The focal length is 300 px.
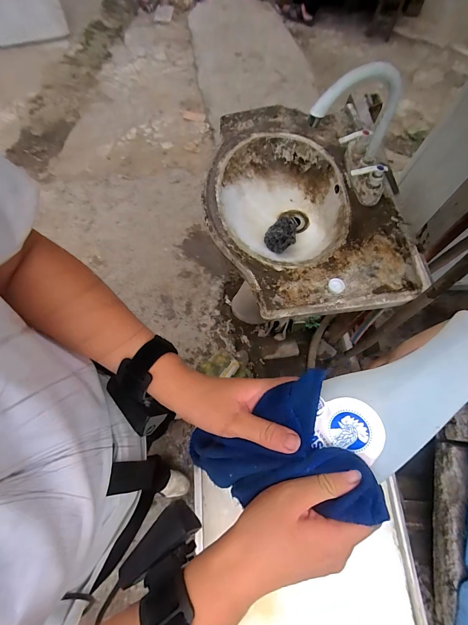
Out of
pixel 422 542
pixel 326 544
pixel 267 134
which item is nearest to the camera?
pixel 326 544

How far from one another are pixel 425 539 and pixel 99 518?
1342 mm

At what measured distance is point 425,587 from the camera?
3.459 ft

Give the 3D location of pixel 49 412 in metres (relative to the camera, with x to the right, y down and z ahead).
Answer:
(-0.135, 0.073, 0.220)

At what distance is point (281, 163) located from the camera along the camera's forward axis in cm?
82.3

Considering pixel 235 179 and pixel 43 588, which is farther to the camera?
pixel 235 179

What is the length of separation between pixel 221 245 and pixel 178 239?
1.049m

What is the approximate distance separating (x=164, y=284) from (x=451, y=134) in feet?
3.822

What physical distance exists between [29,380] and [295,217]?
75.9cm

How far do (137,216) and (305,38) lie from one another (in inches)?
65.86

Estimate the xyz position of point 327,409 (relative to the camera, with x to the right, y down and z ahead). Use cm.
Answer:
(7.6, 7.9, 24.5)

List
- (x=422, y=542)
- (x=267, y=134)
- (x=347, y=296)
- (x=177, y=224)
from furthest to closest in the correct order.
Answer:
(x=177, y=224) → (x=422, y=542) → (x=267, y=134) → (x=347, y=296)

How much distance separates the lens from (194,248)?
1.675m

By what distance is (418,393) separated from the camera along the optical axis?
21.4 cm

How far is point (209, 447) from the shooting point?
0.279 metres

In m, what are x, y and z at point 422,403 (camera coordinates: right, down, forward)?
(0.134, 0.064, 0.214)

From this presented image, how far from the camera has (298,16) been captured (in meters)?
2.080

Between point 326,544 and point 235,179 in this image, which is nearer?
point 326,544

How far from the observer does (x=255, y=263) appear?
2.144 ft

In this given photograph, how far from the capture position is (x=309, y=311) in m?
0.608

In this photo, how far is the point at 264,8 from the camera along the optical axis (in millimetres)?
2073

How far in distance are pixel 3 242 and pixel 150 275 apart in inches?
48.24

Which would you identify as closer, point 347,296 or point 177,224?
point 347,296
